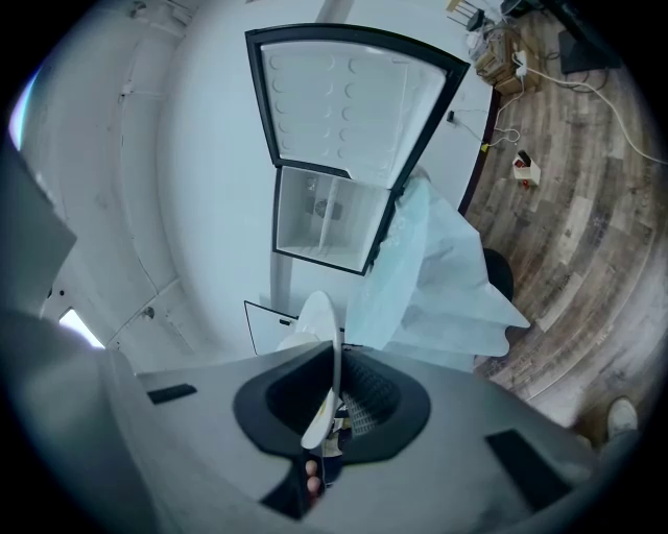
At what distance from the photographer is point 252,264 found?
1461 millimetres

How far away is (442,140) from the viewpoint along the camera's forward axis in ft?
2.617

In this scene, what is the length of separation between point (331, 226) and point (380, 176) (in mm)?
425

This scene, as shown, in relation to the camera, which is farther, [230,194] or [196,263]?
[196,263]

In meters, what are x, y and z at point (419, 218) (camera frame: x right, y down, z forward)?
(0.205, -0.114, 0.350)

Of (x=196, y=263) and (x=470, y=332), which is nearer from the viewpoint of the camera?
(x=470, y=332)

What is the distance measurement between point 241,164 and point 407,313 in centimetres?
142.6

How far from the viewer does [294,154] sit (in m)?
0.425

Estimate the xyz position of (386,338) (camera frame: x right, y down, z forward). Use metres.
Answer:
(0.129, 0.185, 0.365)

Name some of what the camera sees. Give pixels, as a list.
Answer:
- fridge (324,225)

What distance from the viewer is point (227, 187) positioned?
1105 millimetres

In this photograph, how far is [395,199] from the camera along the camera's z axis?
1.721 feet

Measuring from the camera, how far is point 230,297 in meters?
1.819

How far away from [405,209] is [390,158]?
0.156 meters

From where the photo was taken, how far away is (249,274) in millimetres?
1538

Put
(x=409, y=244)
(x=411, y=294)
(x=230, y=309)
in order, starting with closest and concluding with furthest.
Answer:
(x=411, y=294), (x=409, y=244), (x=230, y=309)

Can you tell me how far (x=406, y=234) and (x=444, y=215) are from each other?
11.8 cm

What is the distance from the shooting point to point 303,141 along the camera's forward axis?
37.7 centimetres
